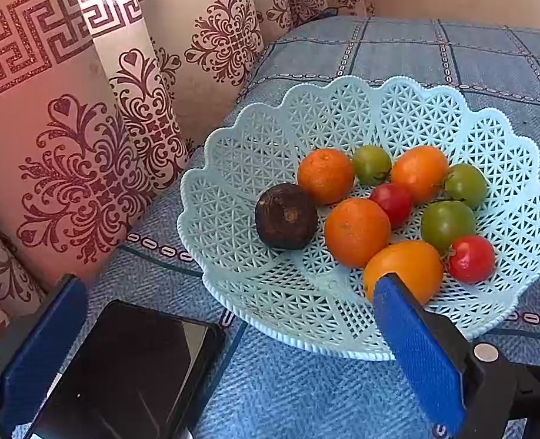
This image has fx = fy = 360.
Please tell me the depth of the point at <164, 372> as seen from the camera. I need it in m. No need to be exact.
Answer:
Somewhere near 0.17 m.
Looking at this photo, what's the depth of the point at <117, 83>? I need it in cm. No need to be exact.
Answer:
26 cm, roughly.
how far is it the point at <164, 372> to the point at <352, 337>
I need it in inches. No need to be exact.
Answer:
They're about 4 in apart.
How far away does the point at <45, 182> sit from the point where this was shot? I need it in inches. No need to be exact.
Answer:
8 in, roughly.
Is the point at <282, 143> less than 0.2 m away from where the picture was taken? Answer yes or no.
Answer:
no
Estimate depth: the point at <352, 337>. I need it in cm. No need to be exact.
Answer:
The point at <352, 337> sits about 16 cm away.
